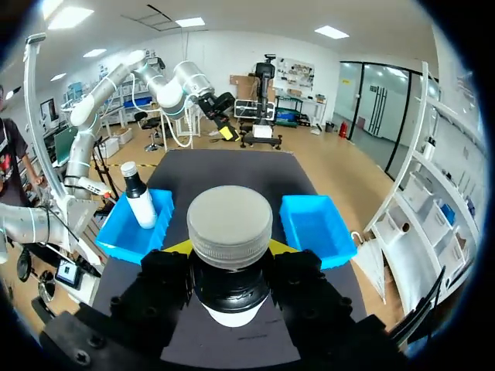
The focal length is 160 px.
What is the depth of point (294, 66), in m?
3.544
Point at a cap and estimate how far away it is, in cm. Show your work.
Location: (229, 216)
Edge pixels: (187, 223), (271, 231)
Span in pixels = sqrt((271 - 187)**2 + (231 - 223)**2) = 84 px
True span ~ 4.1 cm
Depth = focal length * true span / span in pixels = 160 * 4.1 / 84 = 7.8 cm
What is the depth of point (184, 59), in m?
3.258
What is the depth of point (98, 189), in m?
0.498
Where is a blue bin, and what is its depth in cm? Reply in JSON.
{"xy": [315, 227], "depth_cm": 45.9}
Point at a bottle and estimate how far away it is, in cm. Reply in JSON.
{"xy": [138, 195], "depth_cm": 34.2}
